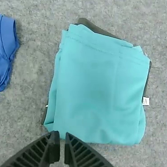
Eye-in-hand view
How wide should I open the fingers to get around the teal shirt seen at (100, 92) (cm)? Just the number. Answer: 14.1
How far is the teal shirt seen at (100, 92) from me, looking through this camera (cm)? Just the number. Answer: 30.3
